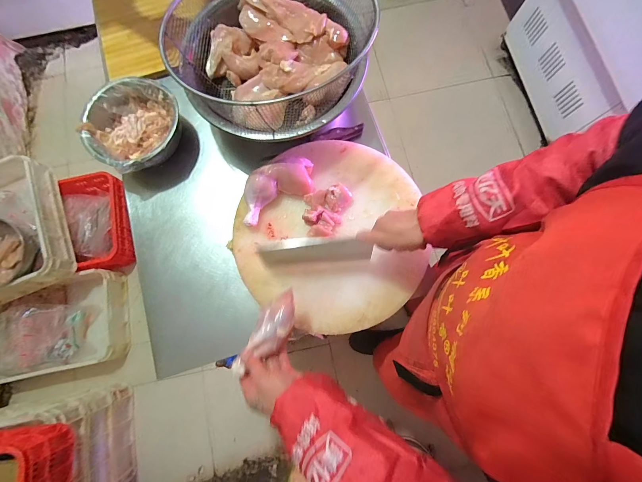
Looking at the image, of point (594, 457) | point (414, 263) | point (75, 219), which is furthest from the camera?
point (75, 219)

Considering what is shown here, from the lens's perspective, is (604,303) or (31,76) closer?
(604,303)

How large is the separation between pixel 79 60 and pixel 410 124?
77.04 inches

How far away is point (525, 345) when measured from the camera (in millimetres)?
193

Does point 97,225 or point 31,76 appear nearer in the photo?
point 97,225

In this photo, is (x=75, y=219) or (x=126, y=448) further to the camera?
(x=75, y=219)

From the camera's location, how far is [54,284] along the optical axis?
4.417 ft

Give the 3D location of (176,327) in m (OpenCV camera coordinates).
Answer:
(-0.291, 0.174, 0.589)

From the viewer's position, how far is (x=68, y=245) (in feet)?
4.23

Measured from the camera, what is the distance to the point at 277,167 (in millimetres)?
601

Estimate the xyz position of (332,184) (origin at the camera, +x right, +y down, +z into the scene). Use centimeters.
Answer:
(2.4, -12.1, 62.8)

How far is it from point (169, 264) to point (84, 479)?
1055 millimetres

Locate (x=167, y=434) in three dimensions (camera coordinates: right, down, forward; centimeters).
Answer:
(-67.7, 85.3, 129.2)

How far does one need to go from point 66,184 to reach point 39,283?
1.524ft

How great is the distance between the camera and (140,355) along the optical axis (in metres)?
1.49

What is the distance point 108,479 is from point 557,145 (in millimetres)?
1716

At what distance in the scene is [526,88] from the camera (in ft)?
5.16

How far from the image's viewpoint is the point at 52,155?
162.4cm

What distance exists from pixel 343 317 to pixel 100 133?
0.66 meters

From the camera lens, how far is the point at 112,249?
1.40 meters

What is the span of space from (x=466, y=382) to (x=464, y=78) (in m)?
1.81

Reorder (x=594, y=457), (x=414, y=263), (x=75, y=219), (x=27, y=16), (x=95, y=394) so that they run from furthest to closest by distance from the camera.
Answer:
(x=27, y=16)
(x=75, y=219)
(x=95, y=394)
(x=414, y=263)
(x=594, y=457)

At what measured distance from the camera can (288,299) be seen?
1.648ft
